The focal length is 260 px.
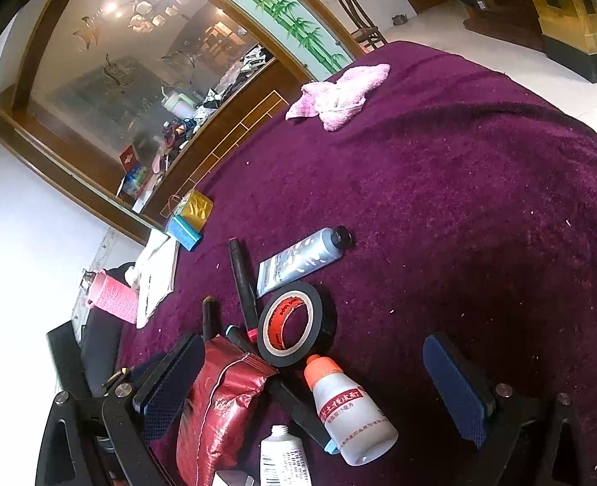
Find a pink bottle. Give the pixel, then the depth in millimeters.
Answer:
(113, 298), 465 millimeters

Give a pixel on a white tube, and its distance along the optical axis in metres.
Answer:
[286, 473], 0.104 metres

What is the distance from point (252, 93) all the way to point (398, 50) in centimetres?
77.1

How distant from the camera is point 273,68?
87.4 cm

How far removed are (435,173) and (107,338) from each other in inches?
62.70

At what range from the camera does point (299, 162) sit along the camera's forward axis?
1.049ft

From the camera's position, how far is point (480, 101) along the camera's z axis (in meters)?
0.153

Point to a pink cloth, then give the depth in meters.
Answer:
(340, 94), 0.299 meters

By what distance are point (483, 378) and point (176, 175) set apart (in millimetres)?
1382

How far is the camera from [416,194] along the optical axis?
0.167 metres

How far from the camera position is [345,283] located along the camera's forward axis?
0.560 ft

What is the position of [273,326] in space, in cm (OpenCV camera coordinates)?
(-1.9, 6.0, 17.9)

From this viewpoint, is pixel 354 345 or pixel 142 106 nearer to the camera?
pixel 354 345

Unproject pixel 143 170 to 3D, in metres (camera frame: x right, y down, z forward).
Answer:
(-0.884, -0.422, 1.240)

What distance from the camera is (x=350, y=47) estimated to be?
0.849 m

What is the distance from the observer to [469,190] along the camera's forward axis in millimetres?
136

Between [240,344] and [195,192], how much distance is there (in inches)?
14.46

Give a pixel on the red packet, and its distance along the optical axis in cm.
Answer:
(223, 414), 14.2 cm

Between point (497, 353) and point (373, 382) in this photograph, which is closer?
point (497, 353)

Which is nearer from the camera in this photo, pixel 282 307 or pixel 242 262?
pixel 282 307

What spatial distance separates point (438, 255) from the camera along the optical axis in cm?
13.3

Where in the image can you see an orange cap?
[323,372]
